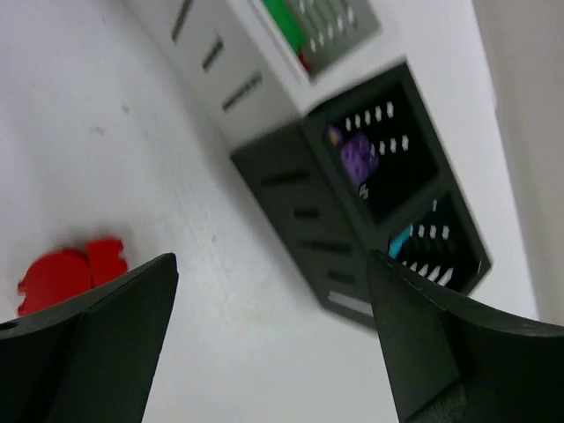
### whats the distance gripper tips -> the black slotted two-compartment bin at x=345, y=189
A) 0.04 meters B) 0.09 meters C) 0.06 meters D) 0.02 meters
B) 0.09 meters

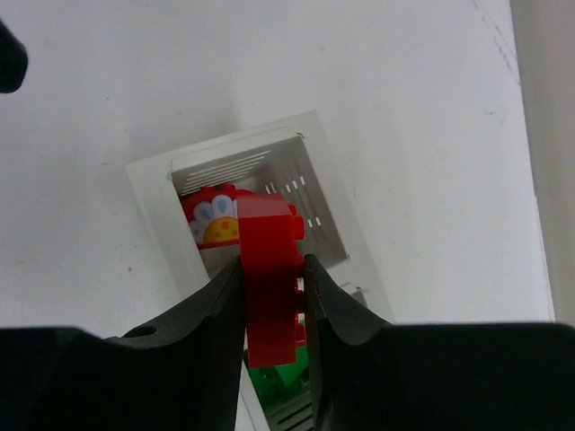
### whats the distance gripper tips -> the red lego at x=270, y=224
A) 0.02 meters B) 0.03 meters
B) 0.03 meters

